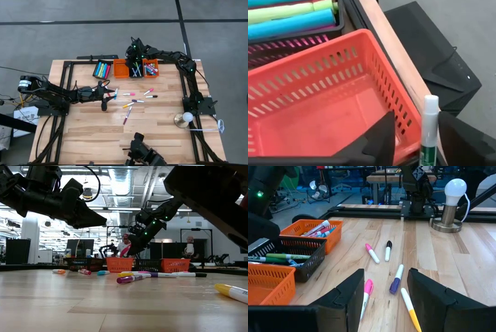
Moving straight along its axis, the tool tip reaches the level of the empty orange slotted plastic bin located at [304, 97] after 0.074 meters.
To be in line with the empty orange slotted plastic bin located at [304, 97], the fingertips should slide 0.108 meters left.
